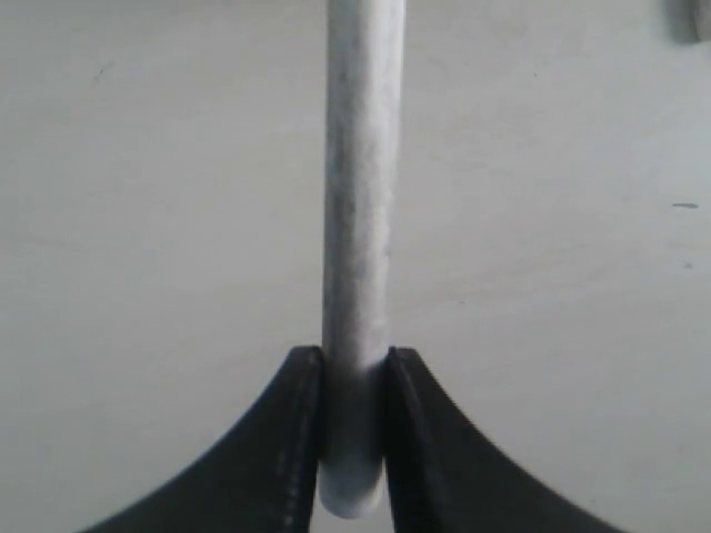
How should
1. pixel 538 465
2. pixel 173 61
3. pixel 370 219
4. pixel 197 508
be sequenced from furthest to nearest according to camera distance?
pixel 538 465, pixel 173 61, pixel 370 219, pixel 197 508

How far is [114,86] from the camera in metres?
0.269

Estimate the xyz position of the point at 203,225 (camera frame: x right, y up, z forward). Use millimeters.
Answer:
(-75, 8, 275)

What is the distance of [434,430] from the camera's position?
83mm

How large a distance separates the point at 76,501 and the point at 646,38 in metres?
0.375

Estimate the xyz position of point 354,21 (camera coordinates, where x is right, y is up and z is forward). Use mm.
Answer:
(0, 37, 93)

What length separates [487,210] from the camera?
0.935ft

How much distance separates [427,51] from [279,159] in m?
0.093

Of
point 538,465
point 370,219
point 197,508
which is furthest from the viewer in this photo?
point 538,465

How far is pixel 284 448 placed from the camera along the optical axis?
0.077 meters

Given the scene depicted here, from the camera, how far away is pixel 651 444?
0.980 ft

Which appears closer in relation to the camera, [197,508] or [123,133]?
[197,508]

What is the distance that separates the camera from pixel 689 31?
0.287 meters

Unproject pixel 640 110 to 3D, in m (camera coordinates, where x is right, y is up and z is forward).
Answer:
(0.150, 0.068, 0.288)

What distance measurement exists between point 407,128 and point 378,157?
0.188 metres

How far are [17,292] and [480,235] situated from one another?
0.233 metres

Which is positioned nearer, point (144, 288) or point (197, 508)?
point (197, 508)

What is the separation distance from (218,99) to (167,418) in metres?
0.162

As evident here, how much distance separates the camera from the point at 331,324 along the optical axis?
0.106 m

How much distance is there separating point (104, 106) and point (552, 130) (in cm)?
22.5

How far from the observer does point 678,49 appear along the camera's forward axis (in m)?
0.288

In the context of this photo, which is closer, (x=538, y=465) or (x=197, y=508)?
(x=197, y=508)

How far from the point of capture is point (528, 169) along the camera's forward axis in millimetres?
285
